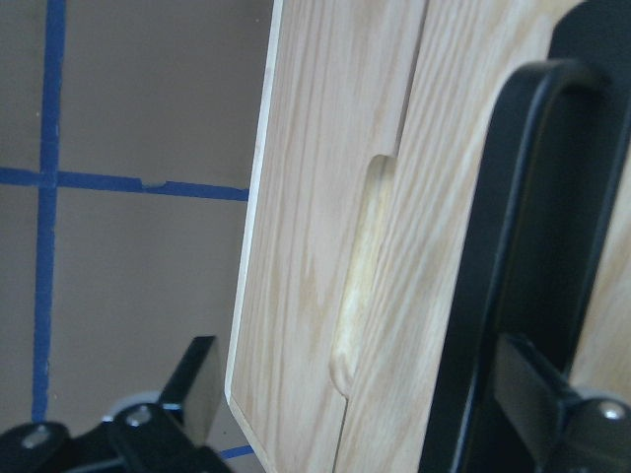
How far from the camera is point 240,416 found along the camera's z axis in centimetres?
35.4

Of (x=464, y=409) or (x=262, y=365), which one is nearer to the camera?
(x=464, y=409)

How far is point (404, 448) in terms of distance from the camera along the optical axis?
0.198 meters

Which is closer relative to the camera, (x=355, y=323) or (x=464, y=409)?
(x=464, y=409)

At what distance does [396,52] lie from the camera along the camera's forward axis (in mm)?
204

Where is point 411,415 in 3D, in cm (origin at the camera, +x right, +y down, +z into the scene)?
(3.7, 7.7, 19.5)

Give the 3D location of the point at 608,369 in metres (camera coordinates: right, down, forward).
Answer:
(0.083, 0.039, 0.134)

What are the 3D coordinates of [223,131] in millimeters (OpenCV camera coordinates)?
(-70, -72, 322)

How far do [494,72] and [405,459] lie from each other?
0.160 meters

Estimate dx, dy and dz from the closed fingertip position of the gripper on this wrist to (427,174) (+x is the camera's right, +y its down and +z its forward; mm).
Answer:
(31, -63, 29)

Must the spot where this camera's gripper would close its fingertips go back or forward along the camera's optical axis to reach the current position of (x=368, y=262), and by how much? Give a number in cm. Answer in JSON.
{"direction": "forward", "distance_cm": 6.9}

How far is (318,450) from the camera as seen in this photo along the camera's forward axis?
0.256 metres

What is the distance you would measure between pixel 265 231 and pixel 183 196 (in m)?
0.063

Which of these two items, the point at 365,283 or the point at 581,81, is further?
the point at 365,283

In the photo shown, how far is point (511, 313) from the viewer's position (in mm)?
132

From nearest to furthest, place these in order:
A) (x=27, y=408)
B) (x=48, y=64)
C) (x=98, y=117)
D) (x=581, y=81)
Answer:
(x=581, y=81)
(x=48, y=64)
(x=98, y=117)
(x=27, y=408)

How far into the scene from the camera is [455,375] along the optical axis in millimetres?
141

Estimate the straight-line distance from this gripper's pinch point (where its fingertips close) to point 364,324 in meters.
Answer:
0.065

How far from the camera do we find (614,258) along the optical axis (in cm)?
13.1

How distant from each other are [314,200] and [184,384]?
162 millimetres

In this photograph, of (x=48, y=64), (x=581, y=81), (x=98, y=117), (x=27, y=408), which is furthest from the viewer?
(x=27, y=408)

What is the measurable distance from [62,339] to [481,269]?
29.0 centimetres

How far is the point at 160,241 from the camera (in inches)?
12.71

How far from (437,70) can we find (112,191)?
0.714 ft

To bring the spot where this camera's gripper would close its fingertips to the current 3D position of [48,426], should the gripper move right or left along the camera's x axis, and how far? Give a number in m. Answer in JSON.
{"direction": "left", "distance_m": 0.069}

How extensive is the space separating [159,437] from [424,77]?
6.38 inches

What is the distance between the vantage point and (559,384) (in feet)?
0.370
